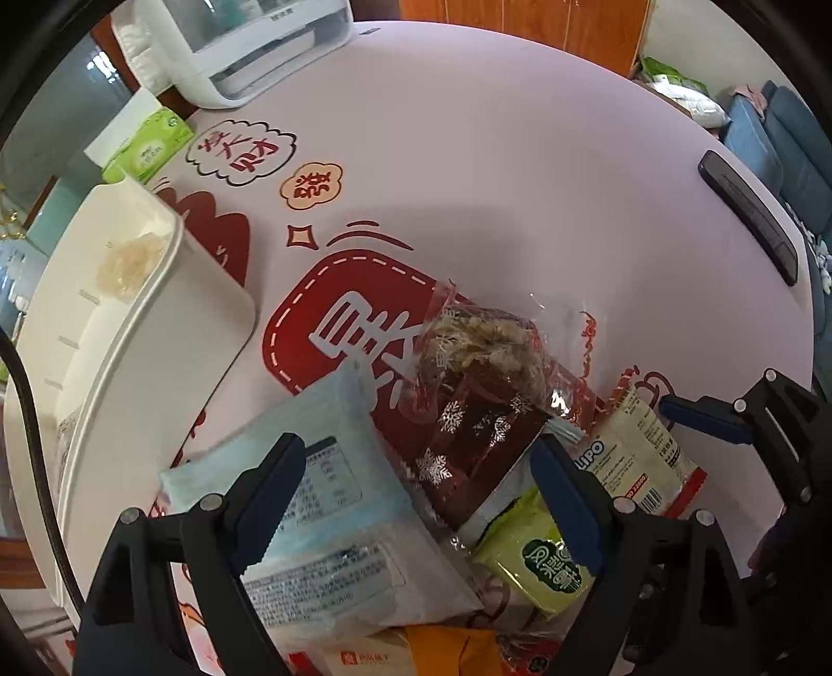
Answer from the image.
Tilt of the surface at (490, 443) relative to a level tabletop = 22°
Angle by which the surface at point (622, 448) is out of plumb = 88°
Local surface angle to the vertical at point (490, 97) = 90°
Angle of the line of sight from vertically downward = 19°
